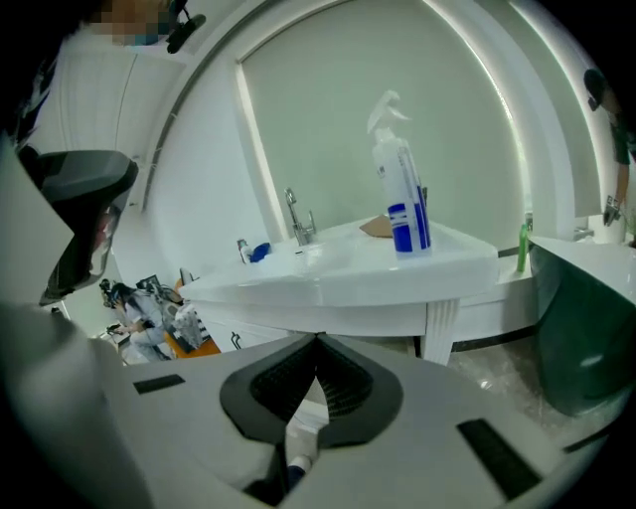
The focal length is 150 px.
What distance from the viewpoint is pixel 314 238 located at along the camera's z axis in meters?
0.705

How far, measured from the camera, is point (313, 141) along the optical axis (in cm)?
73.7

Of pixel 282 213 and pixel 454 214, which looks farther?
pixel 282 213

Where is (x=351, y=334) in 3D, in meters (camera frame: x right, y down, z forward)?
(0.062, 0.143, 0.259)

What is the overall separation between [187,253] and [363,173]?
2.104m

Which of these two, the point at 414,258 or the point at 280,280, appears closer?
the point at 414,258

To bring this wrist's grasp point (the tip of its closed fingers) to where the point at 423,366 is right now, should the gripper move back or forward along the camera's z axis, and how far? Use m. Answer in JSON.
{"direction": "back", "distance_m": 0.053}

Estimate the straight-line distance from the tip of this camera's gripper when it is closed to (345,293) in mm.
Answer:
96

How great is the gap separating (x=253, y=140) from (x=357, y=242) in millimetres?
1000

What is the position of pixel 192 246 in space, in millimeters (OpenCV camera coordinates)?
(-1446, -143, 1398)

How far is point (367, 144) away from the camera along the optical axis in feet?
2.114

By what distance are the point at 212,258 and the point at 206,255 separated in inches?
4.88

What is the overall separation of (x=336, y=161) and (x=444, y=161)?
0.570 metres

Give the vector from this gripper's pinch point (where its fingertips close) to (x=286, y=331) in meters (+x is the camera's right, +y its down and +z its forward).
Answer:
(-0.072, 0.128, 0.235)

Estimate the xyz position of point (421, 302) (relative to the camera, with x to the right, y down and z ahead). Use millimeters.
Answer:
(120, 52, 149)

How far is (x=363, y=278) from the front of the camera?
6.91 inches

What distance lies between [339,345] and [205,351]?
1277 mm

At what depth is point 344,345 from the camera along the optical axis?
83mm

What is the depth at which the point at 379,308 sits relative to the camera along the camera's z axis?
21.4cm

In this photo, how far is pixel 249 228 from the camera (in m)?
0.910

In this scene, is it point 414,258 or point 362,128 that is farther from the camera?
point 362,128

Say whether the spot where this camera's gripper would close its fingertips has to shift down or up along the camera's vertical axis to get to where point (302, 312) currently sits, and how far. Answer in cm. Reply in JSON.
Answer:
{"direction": "down", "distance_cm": 5.7}

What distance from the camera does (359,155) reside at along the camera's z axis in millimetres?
681

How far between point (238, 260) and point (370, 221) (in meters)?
0.931

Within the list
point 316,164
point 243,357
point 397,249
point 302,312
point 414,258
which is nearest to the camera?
point 243,357

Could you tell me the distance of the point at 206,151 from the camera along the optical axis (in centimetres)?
86.8

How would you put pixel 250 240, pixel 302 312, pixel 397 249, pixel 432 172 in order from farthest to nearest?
pixel 250 240 → pixel 432 172 → pixel 302 312 → pixel 397 249
